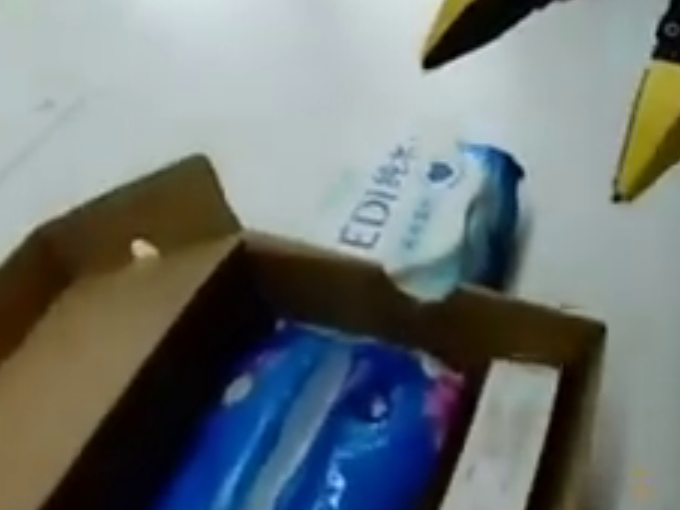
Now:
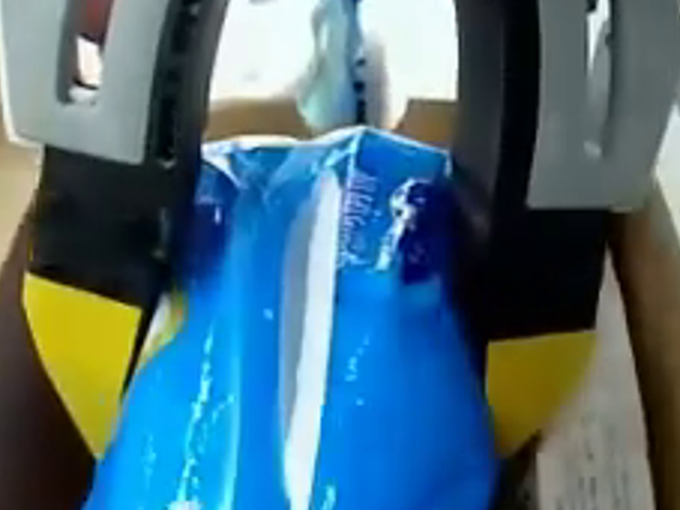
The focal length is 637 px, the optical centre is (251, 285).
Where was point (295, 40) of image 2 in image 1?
[450, 221]
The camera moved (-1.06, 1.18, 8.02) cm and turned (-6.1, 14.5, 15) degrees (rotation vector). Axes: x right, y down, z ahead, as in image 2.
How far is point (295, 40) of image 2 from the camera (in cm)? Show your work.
In image 1: (450, 221)
Lens distortion: too large to triangulate
Depth by eye ≈ 21.4 cm
